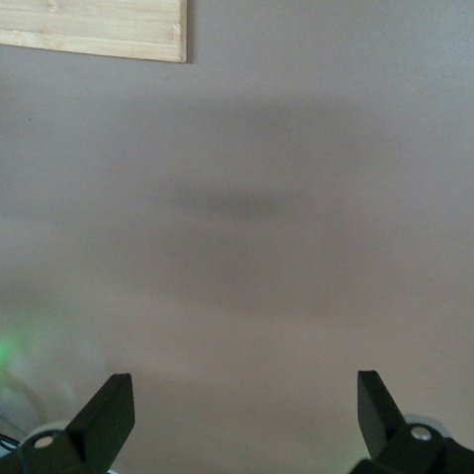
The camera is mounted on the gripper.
Would a 0.5 metres advance of the TCP along its approach vector fall short of the wooden board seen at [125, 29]? no
lateral/vertical alignment correction for the wooden board
Measure in m. left: 0.159 metres, up: 0.273 metres
